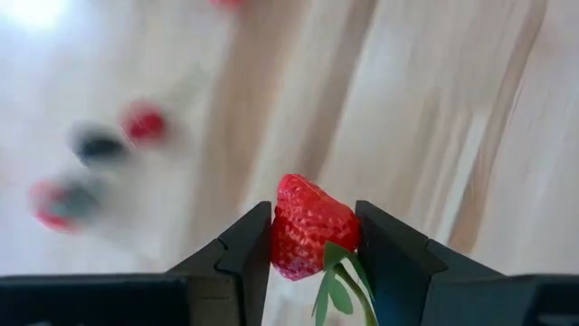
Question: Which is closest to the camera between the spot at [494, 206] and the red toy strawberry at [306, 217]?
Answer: red toy strawberry at [306, 217]

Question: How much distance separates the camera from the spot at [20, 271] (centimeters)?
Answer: 22.9

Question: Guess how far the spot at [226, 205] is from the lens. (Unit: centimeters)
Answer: 20.7

